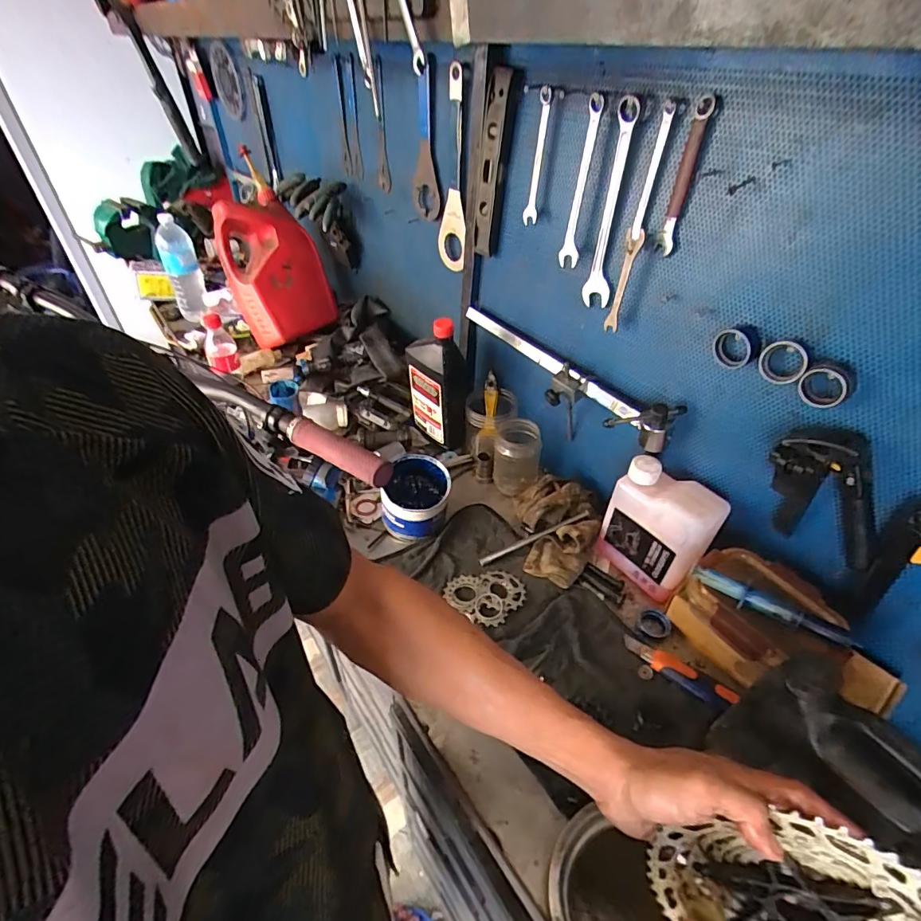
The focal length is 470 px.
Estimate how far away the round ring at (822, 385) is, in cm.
43.4
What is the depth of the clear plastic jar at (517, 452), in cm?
76.9
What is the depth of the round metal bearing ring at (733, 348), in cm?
48.6
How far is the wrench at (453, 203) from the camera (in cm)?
71.9
